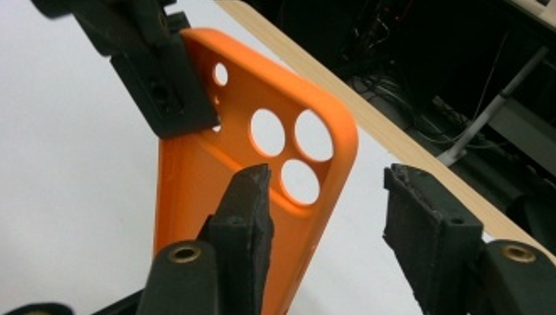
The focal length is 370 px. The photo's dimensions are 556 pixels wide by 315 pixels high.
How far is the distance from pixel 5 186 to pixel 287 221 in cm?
23.4

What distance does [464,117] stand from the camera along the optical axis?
181.8 cm

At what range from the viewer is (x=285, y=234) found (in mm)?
133

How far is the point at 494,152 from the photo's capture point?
6.030 feet

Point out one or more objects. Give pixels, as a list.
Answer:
- case (229, 172)

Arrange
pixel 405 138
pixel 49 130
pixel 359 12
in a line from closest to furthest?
pixel 49 130 < pixel 405 138 < pixel 359 12

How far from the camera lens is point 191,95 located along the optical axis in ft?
0.41

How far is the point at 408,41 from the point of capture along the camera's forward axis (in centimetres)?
188.4

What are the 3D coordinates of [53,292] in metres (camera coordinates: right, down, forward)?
(-0.135, 0.082, 0.225)

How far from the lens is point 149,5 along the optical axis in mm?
97

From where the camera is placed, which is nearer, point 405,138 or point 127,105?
point 127,105

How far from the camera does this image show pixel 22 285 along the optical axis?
223 mm

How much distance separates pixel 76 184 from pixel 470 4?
1.70 meters

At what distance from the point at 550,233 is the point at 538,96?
34.55 inches

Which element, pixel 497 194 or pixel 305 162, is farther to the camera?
pixel 497 194

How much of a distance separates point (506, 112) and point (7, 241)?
1.69m

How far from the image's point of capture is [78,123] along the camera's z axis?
12.77 inches

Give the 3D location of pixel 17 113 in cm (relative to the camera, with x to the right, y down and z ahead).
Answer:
(-21.3, -3.6, 31.2)
